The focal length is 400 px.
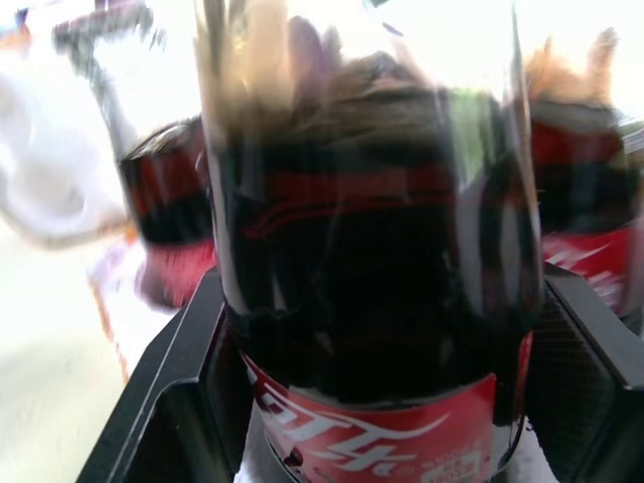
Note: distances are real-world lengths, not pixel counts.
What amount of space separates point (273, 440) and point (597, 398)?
51 millimetres

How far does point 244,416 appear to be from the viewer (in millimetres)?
70

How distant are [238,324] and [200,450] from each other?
0.021 m

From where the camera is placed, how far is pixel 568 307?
0.211 feet

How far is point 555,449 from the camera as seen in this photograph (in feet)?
0.213

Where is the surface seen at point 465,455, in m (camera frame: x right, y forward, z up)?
(0.023, 0.061, -0.033)

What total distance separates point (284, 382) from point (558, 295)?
0.048 m

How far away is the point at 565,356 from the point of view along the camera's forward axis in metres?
0.063

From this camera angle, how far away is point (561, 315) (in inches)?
2.48

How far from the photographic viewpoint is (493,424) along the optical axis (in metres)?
0.061

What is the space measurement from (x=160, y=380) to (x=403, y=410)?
0.035m

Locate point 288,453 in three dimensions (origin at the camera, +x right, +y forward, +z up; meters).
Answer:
(-0.005, 0.065, -0.035)

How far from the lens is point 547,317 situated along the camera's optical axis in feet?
0.216

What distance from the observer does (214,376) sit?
0.060m

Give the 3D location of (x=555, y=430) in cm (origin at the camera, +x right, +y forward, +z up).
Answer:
(3.9, 6.5, -3.1)

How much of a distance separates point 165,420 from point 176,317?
17 millimetres

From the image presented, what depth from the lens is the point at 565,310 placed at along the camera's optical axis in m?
0.064
